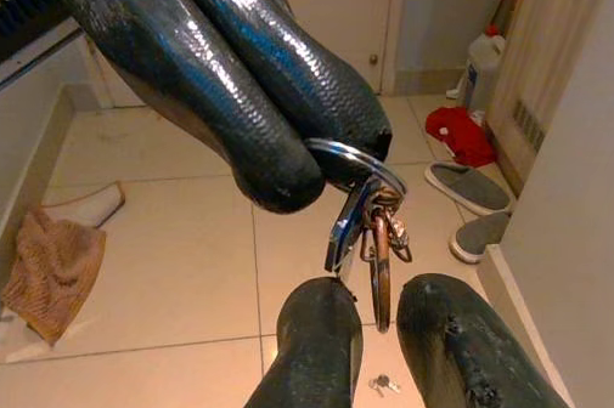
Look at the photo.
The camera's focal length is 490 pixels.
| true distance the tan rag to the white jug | 1.13 meters. |
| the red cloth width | 0.10 meters. |
